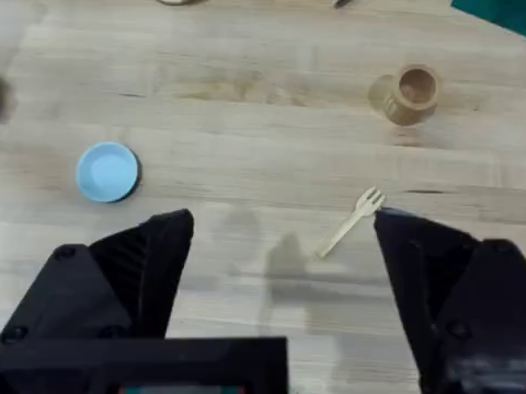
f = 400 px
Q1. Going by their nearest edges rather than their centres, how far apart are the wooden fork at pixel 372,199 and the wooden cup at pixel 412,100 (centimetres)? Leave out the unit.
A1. 8.5

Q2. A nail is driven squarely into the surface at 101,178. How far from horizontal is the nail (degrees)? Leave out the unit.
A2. 88

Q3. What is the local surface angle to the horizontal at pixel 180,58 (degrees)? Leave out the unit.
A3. 0

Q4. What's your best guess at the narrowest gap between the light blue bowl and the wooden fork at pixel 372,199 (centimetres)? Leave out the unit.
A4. 24.4

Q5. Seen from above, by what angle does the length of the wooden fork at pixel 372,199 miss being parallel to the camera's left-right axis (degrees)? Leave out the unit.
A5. 44

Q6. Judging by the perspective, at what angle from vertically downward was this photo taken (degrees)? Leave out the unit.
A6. 9

